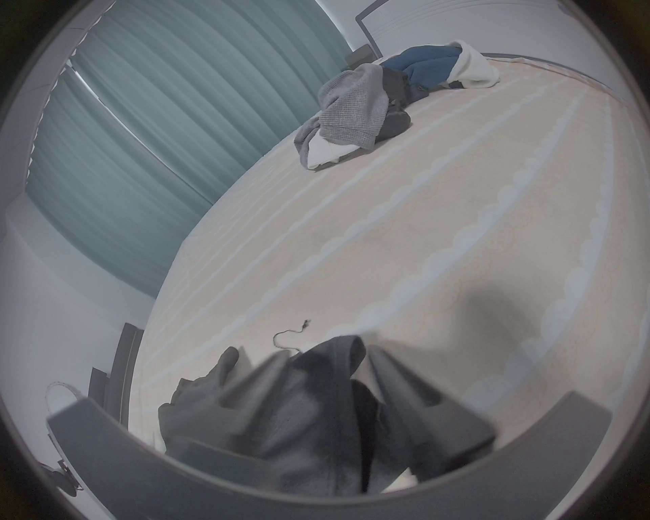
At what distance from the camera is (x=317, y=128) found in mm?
307

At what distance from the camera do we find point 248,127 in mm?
1067

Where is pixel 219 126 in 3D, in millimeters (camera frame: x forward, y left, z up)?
(986, 777, 991)

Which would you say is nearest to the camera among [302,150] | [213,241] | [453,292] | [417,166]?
[453,292]

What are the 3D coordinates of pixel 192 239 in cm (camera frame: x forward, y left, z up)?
(82.9, 73.2, 11.2)

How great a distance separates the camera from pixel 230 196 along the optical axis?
748 mm

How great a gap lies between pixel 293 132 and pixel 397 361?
3.800 feet

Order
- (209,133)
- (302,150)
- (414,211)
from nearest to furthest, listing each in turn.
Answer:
1. (414,211)
2. (302,150)
3. (209,133)

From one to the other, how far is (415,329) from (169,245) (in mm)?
2090

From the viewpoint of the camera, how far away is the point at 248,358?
5.89 inches

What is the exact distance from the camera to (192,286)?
0.369 m

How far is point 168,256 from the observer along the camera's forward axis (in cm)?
147.2

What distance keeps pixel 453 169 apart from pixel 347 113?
0.541 feet

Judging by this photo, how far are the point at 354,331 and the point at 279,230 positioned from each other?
0.185 meters

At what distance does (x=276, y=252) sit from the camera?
0.220 m

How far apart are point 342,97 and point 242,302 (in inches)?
12.49

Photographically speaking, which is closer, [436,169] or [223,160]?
[436,169]

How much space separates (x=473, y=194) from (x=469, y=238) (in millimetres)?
46

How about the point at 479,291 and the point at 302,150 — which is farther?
the point at 302,150

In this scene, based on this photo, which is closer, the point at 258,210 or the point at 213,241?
the point at 258,210

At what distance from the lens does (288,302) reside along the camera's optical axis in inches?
6.36

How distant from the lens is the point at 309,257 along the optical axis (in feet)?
0.588

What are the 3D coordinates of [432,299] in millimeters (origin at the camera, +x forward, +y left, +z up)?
(96, -66, -24)
